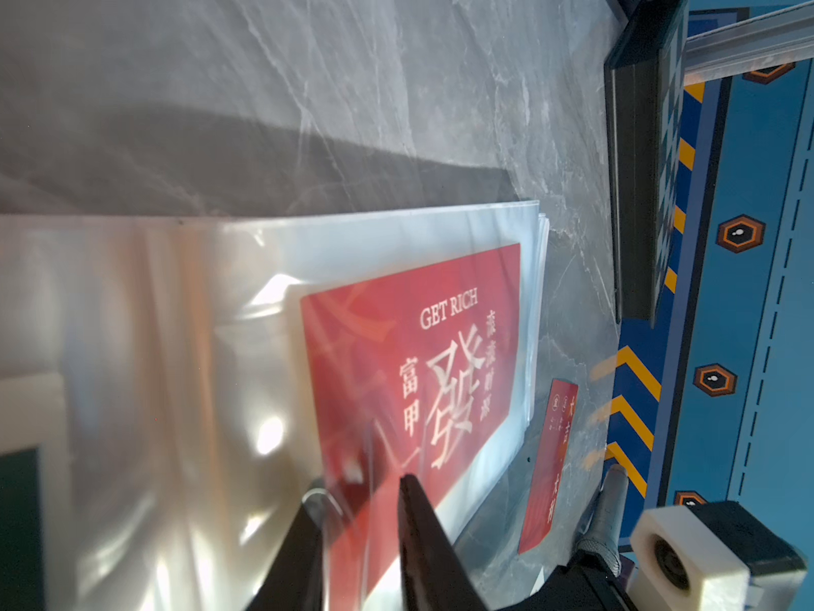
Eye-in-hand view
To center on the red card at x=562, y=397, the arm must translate right.
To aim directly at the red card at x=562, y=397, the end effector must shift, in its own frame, down.
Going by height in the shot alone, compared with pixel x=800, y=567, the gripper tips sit higher.
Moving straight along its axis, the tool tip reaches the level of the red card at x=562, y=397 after 188 millimetres.
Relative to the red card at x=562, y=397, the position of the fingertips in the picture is lower.
